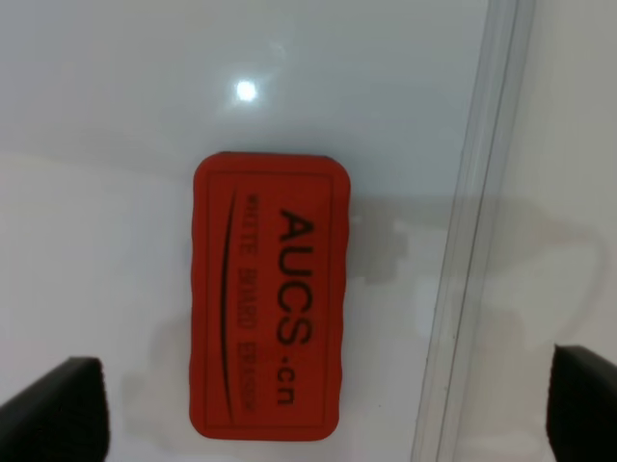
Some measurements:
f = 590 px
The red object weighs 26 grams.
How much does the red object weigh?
26 grams
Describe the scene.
A red whiteboard eraser with black AUCS.cn lettering lies on a glossy white surface with a pale edge strip along its right side. Two blurry dark gripper fingers show at the lower left and right edges. A bright light reflection and soft shadows are visible on the surface.
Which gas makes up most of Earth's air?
Nitrogen
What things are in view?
A red whiteboard eraser, a glossy white surface with an edge strip, and two dark gripper fingers.
How far is the eraser at [268, 293] from me, looking through this camera?
approximately 22.1 cm
Distance, the spot at pixel [240, 424] to the eraser at [268, 293]?
approximately 5.2 cm
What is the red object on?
A glossy white surface
